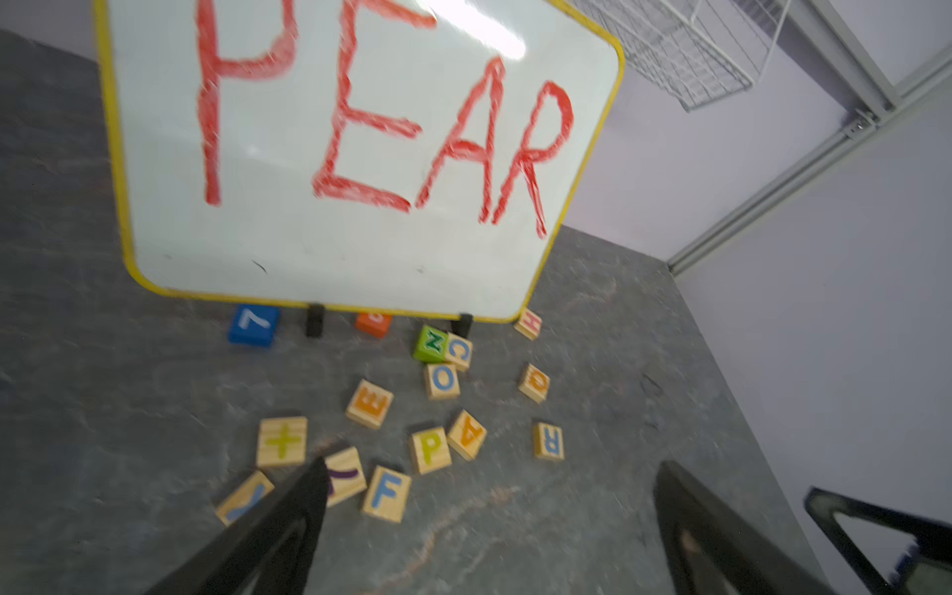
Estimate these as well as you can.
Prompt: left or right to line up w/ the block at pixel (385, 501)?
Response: Looks like left.

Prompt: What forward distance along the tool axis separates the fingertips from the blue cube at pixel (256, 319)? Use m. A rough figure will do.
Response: 0.18 m along the approach axis.

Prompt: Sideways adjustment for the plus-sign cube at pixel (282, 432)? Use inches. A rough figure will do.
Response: About 6 in left, I think.

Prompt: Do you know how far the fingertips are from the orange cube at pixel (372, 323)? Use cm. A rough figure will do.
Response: It's 26 cm.

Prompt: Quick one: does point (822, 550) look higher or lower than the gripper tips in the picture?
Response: In the picture, point (822, 550) appears lower than the gripper tips.

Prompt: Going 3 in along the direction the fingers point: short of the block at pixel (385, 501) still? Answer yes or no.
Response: Yes.

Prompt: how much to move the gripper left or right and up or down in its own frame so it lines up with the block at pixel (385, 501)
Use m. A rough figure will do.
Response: To line the gripper up with the block at pixel (385, 501) in its own frame, it should move 0.07 m left and 0.16 m down.

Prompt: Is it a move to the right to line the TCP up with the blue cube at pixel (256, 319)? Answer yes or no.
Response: No.

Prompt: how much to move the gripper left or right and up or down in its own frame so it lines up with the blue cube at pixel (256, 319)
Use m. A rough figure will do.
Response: The gripper should go 0.19 m left and 0.06 m down.

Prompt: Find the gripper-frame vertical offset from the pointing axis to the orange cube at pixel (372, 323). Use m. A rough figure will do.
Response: Go 0.09 m down.

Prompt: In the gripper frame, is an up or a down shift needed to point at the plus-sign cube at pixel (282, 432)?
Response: Move the gripper down.

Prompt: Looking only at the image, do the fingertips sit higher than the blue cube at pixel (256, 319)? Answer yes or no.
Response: No.

